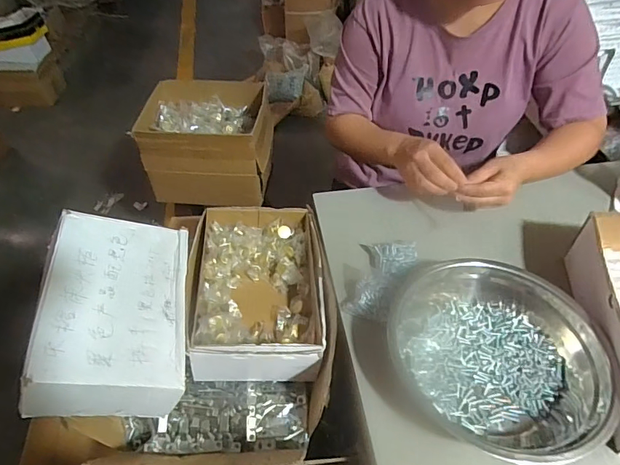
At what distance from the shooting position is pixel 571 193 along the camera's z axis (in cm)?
79.1

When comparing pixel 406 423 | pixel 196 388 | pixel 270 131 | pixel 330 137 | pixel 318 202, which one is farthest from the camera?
pixel 270 131

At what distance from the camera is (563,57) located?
0.749 metres

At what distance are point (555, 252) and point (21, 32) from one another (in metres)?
2.443

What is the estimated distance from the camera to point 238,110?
1.166 metres

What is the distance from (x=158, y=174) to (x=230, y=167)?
19.1 centimetres

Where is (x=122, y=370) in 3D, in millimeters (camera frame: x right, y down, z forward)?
(-238, 175, 516)

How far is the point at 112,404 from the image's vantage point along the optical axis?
0.540 meters

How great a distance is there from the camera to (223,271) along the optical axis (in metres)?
0.717

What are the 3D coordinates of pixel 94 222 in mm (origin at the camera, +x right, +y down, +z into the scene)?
(-338, -16, 631)

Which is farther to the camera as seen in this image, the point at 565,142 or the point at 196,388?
the point at 565,142

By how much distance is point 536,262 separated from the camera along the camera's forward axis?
0.695 metres

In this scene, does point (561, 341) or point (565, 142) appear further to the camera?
point (565, 142)

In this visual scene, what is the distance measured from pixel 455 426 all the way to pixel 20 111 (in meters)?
2.250

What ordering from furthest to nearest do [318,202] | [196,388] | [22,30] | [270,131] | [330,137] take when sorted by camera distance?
1. [22,30]
2. [270,131]
3. [330,137]
4. [318,202]
5. [196,388]

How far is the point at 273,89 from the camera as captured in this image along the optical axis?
83.54 inches

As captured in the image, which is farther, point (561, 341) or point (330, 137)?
point (330, 137)

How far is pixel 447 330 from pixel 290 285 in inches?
10.79

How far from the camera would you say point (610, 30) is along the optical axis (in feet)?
3.455

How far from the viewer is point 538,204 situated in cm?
77.2

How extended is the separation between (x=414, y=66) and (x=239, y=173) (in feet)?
1.556

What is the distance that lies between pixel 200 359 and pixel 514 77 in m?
0.707

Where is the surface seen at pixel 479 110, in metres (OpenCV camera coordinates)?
(0.303, -0.222, 0.808)
